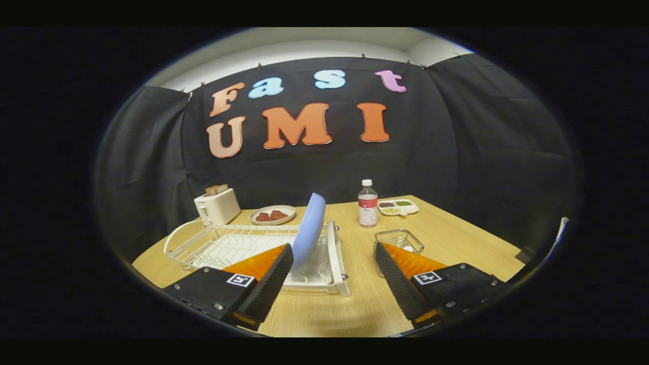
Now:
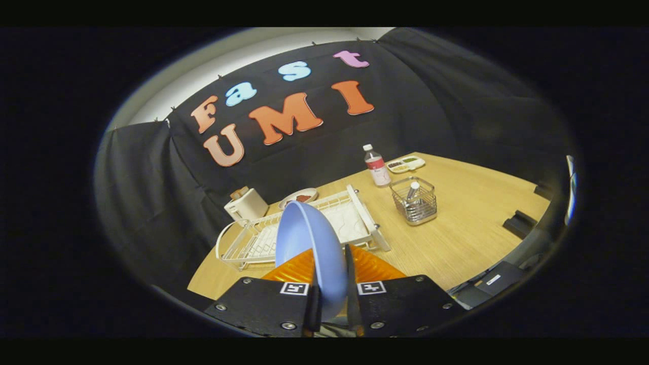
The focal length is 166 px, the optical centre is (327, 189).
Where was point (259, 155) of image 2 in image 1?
[254, 156]
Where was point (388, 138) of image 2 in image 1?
[390, 174]
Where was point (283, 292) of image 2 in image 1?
on the gripper
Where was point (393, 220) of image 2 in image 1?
[364, 266]
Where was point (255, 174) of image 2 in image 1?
[242, 174]
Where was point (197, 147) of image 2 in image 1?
[200, 129]
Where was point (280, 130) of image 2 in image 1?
[285, 136]
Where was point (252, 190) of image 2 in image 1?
[230, 191]
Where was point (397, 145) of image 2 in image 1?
[396, 184]
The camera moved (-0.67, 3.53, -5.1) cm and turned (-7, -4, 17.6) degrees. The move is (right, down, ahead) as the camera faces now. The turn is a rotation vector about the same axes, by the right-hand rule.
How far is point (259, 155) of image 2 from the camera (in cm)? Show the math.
Match in image 1: (254, 156)
Lens distortion: too large to triangulate
Depth by eye ≈ 82.7 cm
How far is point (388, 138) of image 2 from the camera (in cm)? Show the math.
Match in image 1: (390, 174)
Lens distortion: too large to triangulate
Depth by eye ≈ 79.4 cm
